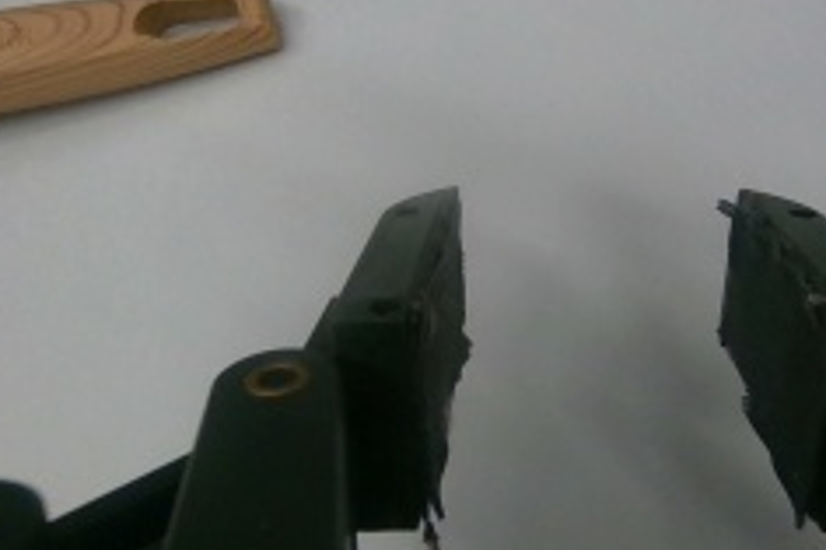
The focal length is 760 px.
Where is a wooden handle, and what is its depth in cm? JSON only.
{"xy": [5, 61], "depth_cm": 16.3}
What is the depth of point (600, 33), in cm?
18.8
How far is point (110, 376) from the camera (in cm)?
15.3
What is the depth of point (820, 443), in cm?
7.5
